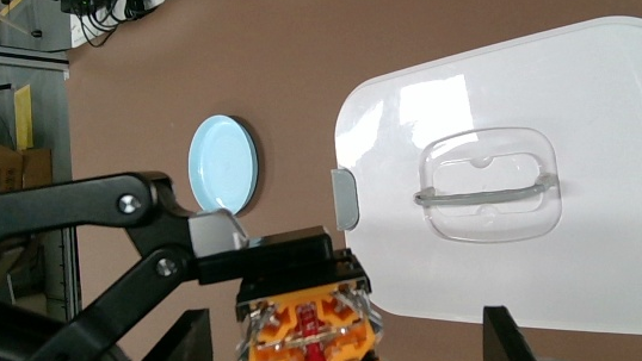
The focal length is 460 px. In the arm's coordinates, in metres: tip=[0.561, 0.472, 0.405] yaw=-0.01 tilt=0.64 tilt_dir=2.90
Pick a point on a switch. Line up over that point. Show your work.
Switch: at (308, 333)
Going straight down, the gripper lands at: (548, 225)
Error right in the picture ≈ 0.022 m (measured in the arm's xy plane; from this camera angle, the point appears left of the landing spot)
Error up in the picture ≈ 0.012 m (measured in the arm's xy plane; from this camera angle, the point appears below the landing spot)
Picture right, in the arm's axes = (cos(yaw), sin(yaw)) = (cos(-0.01), sin(-0.01)) = (1.000, -0.010)
Picture up, in the arm's axes = (-sin(yaw), cos(yaw)) = (0.010, 1.000)
Move = error right × picture right + error up × picture up = 0.022 × (1.000, -0.010) + 0.012 × (0.010, 1.000) = (0.022, 0.012) m
New position = tip + move = (0.561, 0.472) + (0.022, 0.012) = (0.583, 0.484) m
Distance to move = √(0.022² + 0.012²) = 0.025 m
Lined up before the move (within 0.02 m)? 0.025 ≥ 0.02, so no
